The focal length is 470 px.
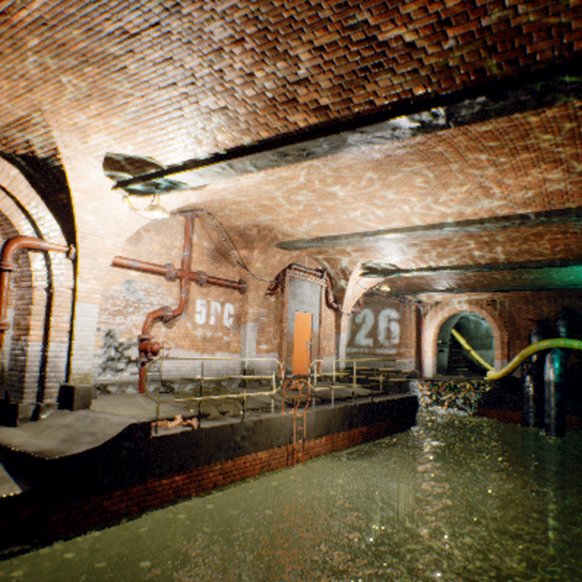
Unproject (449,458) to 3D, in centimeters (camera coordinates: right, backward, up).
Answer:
(750, -2161, -792)

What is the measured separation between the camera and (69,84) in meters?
6.12

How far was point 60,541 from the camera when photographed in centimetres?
650

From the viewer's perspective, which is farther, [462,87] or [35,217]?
[35,217]

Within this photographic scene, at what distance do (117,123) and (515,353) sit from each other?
2130 cm

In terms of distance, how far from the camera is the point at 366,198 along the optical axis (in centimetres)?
975

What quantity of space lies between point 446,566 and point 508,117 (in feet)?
45.7

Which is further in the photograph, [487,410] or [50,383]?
[487,410]

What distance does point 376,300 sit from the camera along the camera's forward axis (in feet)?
87.2

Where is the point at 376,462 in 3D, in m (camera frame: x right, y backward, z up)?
(2.78, -14.90, -5.58)

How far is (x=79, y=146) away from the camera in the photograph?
769 cm

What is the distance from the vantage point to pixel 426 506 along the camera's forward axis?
20.0 meters

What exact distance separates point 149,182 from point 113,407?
439cm

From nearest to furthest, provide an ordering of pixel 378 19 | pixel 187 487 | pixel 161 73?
1. pixel 378 19
2. pixel 161 73
3. pixel 187 487

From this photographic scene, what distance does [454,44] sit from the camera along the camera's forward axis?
15.2 feet

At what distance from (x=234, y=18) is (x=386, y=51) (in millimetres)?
1566

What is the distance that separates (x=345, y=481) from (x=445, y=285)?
9.92 m

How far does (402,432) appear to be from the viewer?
646 inches

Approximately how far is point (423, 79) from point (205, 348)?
865 cm

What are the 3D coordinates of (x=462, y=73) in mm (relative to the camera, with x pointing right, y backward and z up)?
(1812, -4950, 2273)

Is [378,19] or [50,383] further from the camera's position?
[50,383]

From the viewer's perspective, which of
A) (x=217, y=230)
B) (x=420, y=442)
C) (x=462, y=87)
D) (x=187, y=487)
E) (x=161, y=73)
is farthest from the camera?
(x=420, y=442)

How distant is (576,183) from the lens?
8087mm
